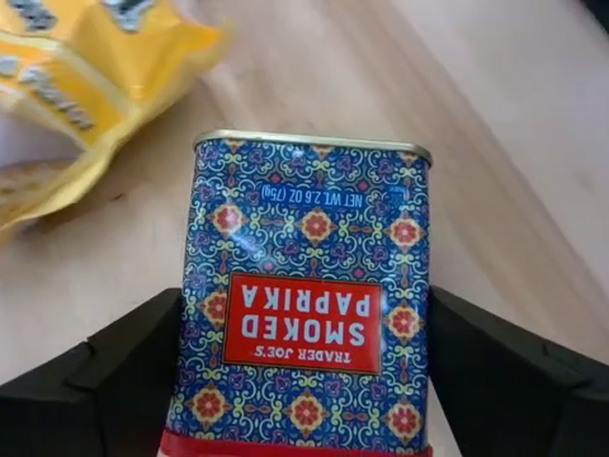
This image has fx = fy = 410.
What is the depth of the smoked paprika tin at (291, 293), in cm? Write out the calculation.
Physical size ≈ 5.6 cm
Edge pixels: (183, 293), (428, 294)
Size in the image = √((428 - 183)² + (294 - 293)²) = 245 px
Distance = focal length × physical size / size in the image = 410 × 5.6 / 245 = 9.4 cm
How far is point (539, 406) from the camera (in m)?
0.06
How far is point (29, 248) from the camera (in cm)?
14.8
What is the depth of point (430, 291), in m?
0.10
